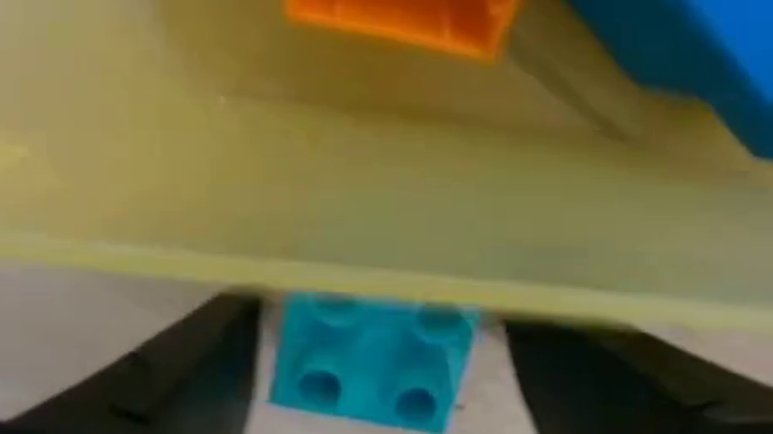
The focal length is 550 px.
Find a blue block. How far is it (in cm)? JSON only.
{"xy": [372, 355], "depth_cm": 9.1}
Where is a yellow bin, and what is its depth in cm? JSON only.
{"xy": [80, 110], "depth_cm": 9.8}
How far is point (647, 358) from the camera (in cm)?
7.1
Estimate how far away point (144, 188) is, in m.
0.094
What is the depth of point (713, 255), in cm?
10.3
